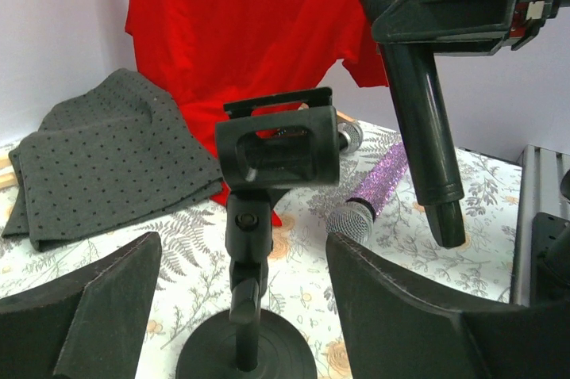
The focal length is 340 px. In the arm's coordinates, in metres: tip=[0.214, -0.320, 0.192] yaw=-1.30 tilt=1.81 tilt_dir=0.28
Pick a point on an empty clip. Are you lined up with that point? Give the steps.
Empty clip: pixel (276, 149)
Spot straight below the gripper: (245, 235)
Offset right in the image: about 0.011 m
Offset up in the image: about 0.005 m
Image right, in the arm's axes = (cos(yaw), sin(yaw)) = (cos(-1.30), sin(-1.30)) = (0.267, -0.964)
Image up, in the arm's axes = (-sin(yaw), cos(yaw)) = (0.964, 0.267)
Move = offset right * image right + offset up * image up = 0.011 * (0.267, -0.964) + 0.005 * (0.964, 0.267) = (0.008, -0.009) m
Goal = tip + move = (0.214, -0.320) + (0.008, -0.009) = (0.222, -0.329) m
Distance to move = sqrt(0.008^2 + (-0.009)^2) = 0.012 m
Lined up (within 0.02 m)? 0.012 < 0.02, so yes
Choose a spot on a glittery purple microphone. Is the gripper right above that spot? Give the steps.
Glittery purple microphone: pixel (381, 185)
Spot straight below the gripper: (245, 235)
Offset right in the image: about 0.165 m
Offset up in the image: about 0.233 m
Image right, in the arm's axes = (cos(yaw), sin(yaw)) = (cos(-1.30), sin(-1.30)) = (0.267, -0.964)
Image up, in the arm's axes = (-sin(yaw), cos(yaw)) = (0.964, 0.267)
Move = offset right * image right + offset up * image up = 0.165 * (0.267, -0.964) + 0.233 * (0.964, 0.267) = (0.269, -0.097) m
Goal = tip + move = (0.214, -0.320) + (0.269, -0.097) = (0.483, -0.417) m
Distance to move = sqrt(0.269^2 + (-0.097)^2) = 0.286 m
Lined up (within 0.02 m)? 0.286 >= 0.02, so no
